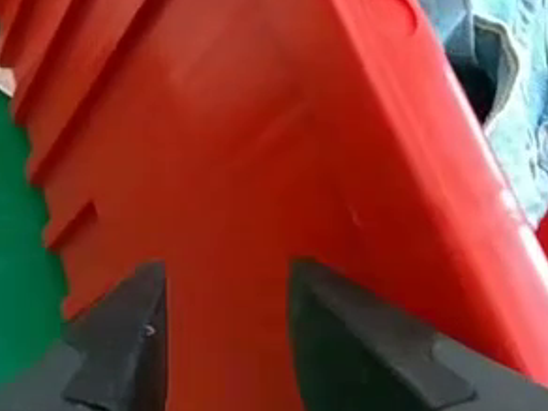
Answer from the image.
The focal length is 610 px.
**Question:** Would you say pixel (430, 374) or pixel (55, 325) is farther from the camera?
**Answer:** pixel (55, 325)

**Question:** Which lies at the greater depth: pixel (400, 402) or pixel (295, 342)?
**Answer:** pixel (295, 342)

**Question:** I'd like the distance from the camera to pixel (415, 348). Report lengths in cm. Just the number.
**Answer:** 7.5

**Question:** Let me know the depth of pixel (372, 321). Report lengths in cm. Just the number.
**Answer:** 8.2

